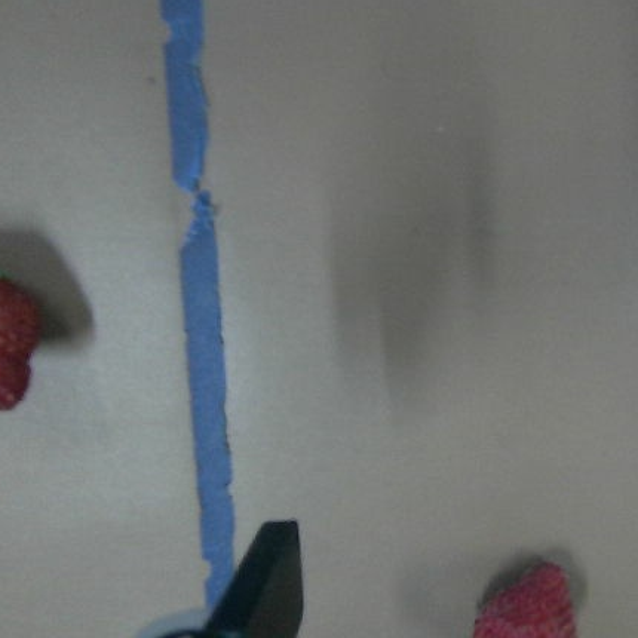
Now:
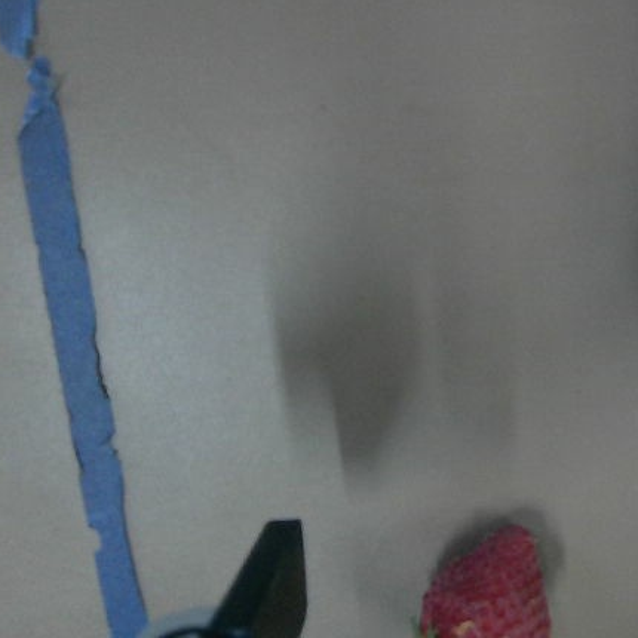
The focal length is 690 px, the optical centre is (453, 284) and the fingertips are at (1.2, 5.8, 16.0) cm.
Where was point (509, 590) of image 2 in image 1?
[548, 617]
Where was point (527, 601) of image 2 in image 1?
[562, 626]
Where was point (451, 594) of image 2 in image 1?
[501, 620]
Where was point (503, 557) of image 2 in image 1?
[542, 589]
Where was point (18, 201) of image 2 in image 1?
[175, 298]
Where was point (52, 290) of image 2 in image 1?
[194, 367]
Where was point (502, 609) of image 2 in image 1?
[543, 632]
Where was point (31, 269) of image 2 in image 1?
[180, 350]
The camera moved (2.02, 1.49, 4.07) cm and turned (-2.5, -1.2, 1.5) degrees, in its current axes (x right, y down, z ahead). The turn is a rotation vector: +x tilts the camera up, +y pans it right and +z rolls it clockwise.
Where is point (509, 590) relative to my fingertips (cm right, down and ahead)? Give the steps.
Match in image 1: (548, 617)
Lens distortion: small
Without the rotation = (548, 617) rotated by (2.5, 1.2, -1.5) degrees = (569, 579)
Shift in x = 569 - 509 = 60 px
Pixels from centre = 569 - 453 = 116 px
Depth = (focal length × move right - pixels from centre × move ahead) / shift = (690 × 2.02 - 116 × 4.07) / 60 = (1393.8 - 472.12) / 60 = 921.68 / 60 = 15.4 cm
Right of the camera = (x - centre x) × depth / focal length = (509 - 453) × 15.4 / 690 = 1.2 cm
Down from the camera = (y - centre y) × depth / focal length = (590 - 284) × 15.4 / 690 = 6.8 cm
Offset = (right, down, depth) - fingertips = (1.2, 6.8, 15.4) - (1.2, 5.8, 16.0) = (0.0, 1.0, -0.6) cm
If I closed now, would that point be between the fingertips? yes
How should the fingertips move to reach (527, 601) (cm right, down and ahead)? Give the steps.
Match in image 1: (562, 626)
Lens distortion: small
Without the rotation = (562, 626) rotated by (2.5, 1.2, -1.5) degrees = (583, 587)
Shift in x = 583 - 527 = 56 px
Pixels from centre = 583 - 453 = 130 px
Depth = (focal length × move right - pixels from centre × move ahead) / shift = (690 × 2.02 - 130 × 4.07) / 56 = (1393.8 - 529.1) / 56 = 864.7 / 56 = 15.4 cm
Right of the camera = (x - centre x) × depth / focal length = (527 - 453) × 15.4 / 690 = 1.7 cm
Down from the camera = (y - centre y) × depth / focal length = (601 - 284) × 15.4 / 690 = 7.1 cm
Offset = (right, down, depth) - fingertips = (1.7, 7.1, 15.4) - (1.2, 5.8, 16.0) = (0.5, 1.3, -0.6) cm
If I closed now, would that point be between the fingertips? maybe
